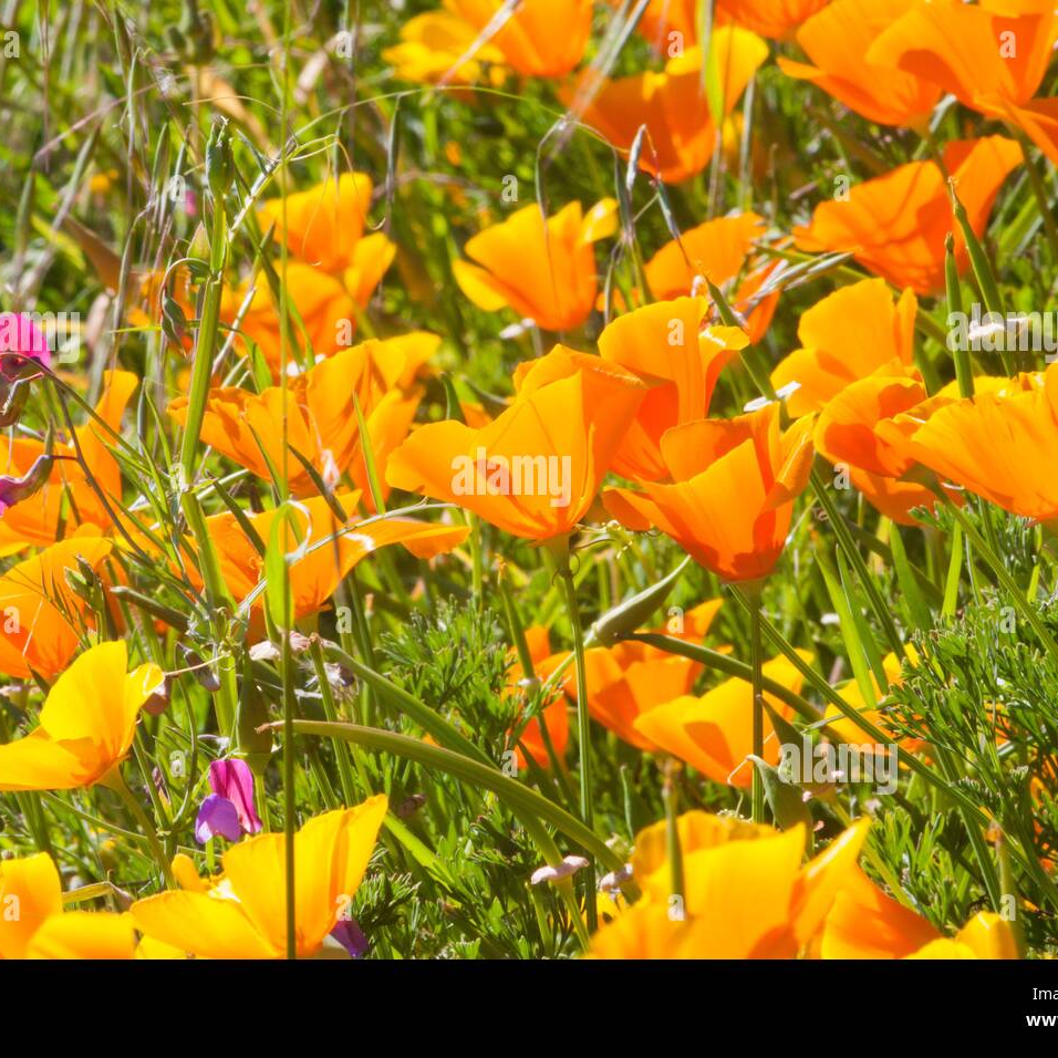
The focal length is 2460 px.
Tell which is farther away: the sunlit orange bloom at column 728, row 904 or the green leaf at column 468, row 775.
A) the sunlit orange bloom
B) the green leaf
B
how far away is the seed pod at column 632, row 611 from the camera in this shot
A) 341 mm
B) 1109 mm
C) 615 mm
C
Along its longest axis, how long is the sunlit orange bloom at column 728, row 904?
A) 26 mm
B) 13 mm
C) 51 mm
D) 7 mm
C
